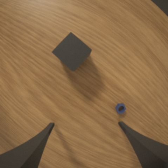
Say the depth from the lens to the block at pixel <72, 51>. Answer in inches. 3.9
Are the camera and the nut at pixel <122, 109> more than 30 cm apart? no
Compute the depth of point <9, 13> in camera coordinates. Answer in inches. 4.6
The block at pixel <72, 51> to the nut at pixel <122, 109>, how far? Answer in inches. 4.0
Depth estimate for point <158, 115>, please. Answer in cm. 14.1
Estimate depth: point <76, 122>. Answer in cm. 13.9
